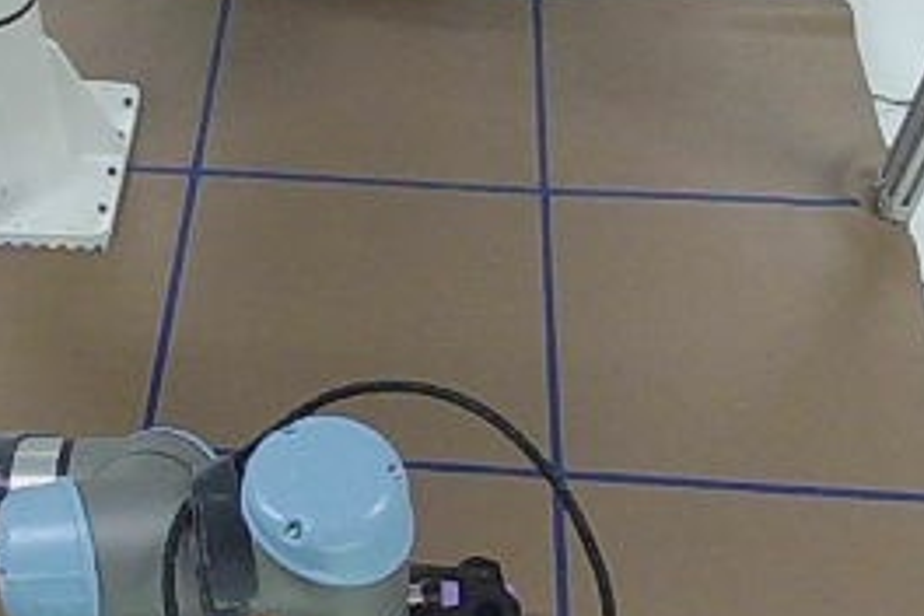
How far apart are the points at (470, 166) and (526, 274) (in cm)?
17.6
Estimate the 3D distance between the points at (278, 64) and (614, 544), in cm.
77.3
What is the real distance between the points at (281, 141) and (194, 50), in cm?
20.6
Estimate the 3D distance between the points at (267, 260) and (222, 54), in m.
0.361
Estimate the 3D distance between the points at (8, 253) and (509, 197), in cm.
55.7
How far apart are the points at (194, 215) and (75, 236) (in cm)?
13.4
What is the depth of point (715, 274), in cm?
139.0
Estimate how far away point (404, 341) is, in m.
1.329
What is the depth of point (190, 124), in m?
1.525
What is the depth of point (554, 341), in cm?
133.3
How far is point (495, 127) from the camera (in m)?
1.522
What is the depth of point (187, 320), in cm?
134.8
